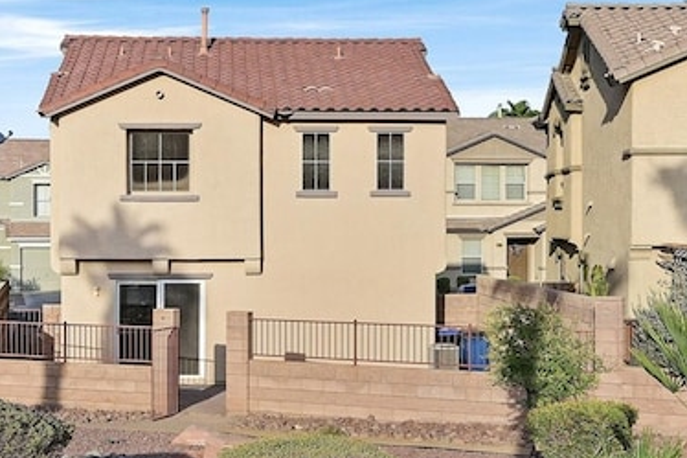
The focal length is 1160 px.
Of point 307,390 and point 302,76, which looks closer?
point 307,390

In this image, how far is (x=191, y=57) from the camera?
26.6 metres

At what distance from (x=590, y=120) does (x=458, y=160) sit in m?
19.3

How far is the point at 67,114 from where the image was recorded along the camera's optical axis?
2374 cm

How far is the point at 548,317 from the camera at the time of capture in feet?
53.5

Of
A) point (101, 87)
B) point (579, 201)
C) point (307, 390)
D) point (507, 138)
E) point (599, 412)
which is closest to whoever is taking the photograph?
point (599, 412)

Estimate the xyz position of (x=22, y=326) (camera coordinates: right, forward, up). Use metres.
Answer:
(-5.89, 20.98, -1.79)

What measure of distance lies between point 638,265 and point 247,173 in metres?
8.24

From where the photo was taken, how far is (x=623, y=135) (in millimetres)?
24403

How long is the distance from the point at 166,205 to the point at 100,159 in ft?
5.46

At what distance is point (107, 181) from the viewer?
2383 cm

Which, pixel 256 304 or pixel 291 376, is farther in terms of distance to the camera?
pixel 256 304

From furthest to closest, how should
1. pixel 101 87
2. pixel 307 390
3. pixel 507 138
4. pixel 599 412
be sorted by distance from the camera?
pixel 507 138 → pixel 101 87 → pixel 307 390 → pixel 599 412

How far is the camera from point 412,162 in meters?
24.6

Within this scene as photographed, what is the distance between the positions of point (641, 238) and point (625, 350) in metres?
5.73

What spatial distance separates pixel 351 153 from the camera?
2460cm

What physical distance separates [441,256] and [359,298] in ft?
6.49

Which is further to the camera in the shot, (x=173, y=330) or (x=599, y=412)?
(x=173, y=330)

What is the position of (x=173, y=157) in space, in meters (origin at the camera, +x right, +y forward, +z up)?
(-3.57, 24.21, 1.51)

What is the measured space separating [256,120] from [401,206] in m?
3.56

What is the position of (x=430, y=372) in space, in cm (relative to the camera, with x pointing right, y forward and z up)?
(143, 1901, -235)

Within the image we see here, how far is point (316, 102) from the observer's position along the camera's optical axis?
24.6 m

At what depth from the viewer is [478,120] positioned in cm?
5482
